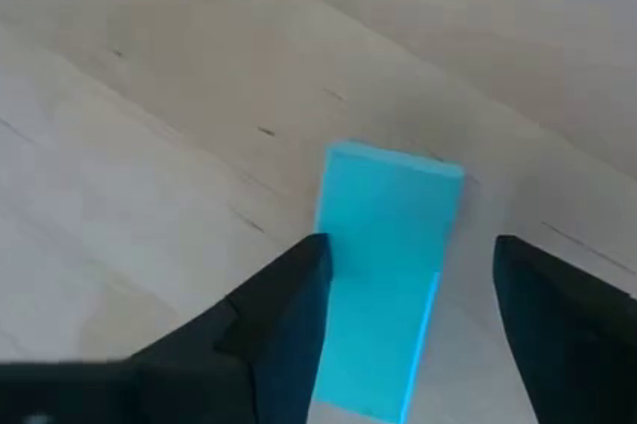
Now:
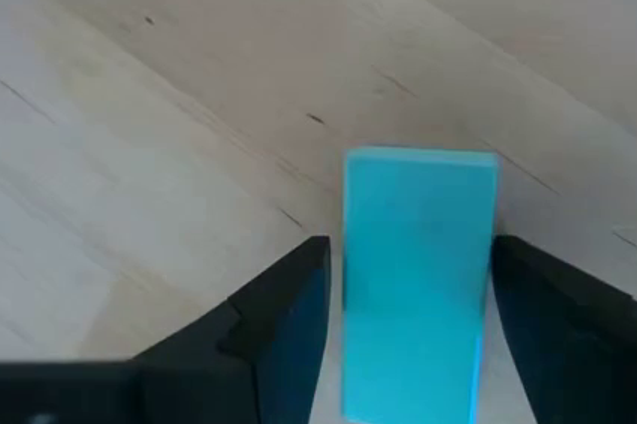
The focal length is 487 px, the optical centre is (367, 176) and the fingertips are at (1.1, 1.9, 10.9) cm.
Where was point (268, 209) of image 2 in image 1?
[233, 218]
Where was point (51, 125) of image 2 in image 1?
[38, 151]
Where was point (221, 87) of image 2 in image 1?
[187, 111]
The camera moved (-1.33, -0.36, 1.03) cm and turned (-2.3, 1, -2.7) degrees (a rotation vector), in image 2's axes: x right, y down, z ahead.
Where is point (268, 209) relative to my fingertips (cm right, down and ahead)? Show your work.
In image 1: (233, 218)
Lens distortion: small
Without the rotation = (233, 218) rotated by (2.3, -1, 2.7) degrees = (223, 192)
Parallax in x = 223 − 268 = -45 px
Pixels from centre = 223 − 367 = -144 px
Depth = (focal length × move right − pixels from centre × move ahead) / parallax = (487 × (-1.33) − (-144) × 1.03) / (-45) = (-647.71 − (-148.32)) / (-45) = -499.39 / (-45) = 11.1 cm
Right of the camera = (x − centre x) × depth / focal length = (268 − 367) × 11.1 / 487 = -2.3 cm
Down from the camera = (y − centre y) × depth / focal length = (209 − 176) × 11.1 / 487 = 0.8 cm
From the fingertips = (right, down, depth) − fingertips = (-2.3, 0.8, 11.1) − (1.1, 1.9, 10.9) = (-3.4, -1.1, 0.2) cm
Between the fingers? maybe
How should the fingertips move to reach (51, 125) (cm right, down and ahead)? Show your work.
In image 1: (38, 151)
Lens distortion: small
Without the rotation = (38, 151) rotated by (2.3, -1, 2.7) degrees = (26, 115)
Parallax in x = 26 − 51 = -25 px
Pixels from centre = 26 − 367 = -341 px
Depth = (focal length × move right − pixels from centre × move ahead) / parallax = (487 × (-1.33) − (-341) × 1.03) / (-25) = (-647.71 − (-351.23)) / (-25) = -296.48 / (-25) = 11.9 cm
Right of the camera = (x − centre x) × depth / focal length = (51 − 367) × 11.9 / 487 = -7.7 cm
Down from the camera = (y − centre y) × depth / focal length = (125 − 176) × 11.9 / 487 = -1.2 cm
From the fingertips = (right, down, depth) − fingertips = (-7.7, -1.2, 11.9) − (1.1, 1.9, 10.9) = (-8.8, -3.1, 1.0) cm
Between the fingers? no
